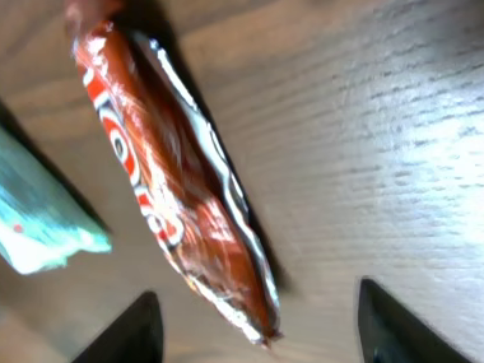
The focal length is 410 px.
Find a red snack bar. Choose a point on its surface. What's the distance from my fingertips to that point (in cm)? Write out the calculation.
Where the fingertips would meet: at (246, 318), depth ≈ 9.5 cm
Red snack bar: at (158, 130), depth ≈ 15.0 cm
Ahead = object depth - fingertip depth = 15.0 - 9.5 = 5.5 cm
Right of the fingertips ≈ -3.2 cm
Down from the fingertips ≈ -4.8 cm
Straight-line distance = √(ahead² + right² + down²) = √(5.5² + (-3.2)² + (-4.8)²) = 8.0 cm
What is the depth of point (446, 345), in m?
0.06
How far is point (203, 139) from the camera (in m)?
0.16
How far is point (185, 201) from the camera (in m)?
0.16
